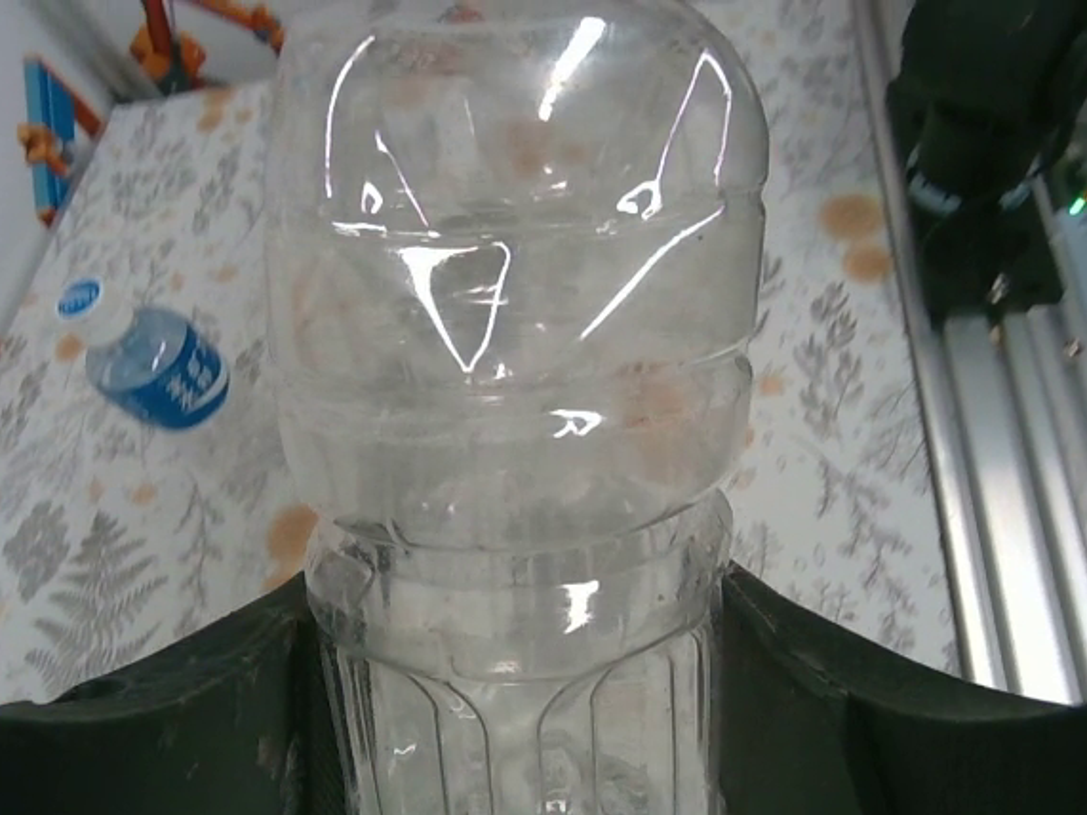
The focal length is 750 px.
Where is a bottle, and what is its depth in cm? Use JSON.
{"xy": [151, 362], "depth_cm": 40.2}
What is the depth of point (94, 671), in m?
0.464
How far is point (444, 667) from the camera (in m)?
0.086
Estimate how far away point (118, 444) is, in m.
0.546
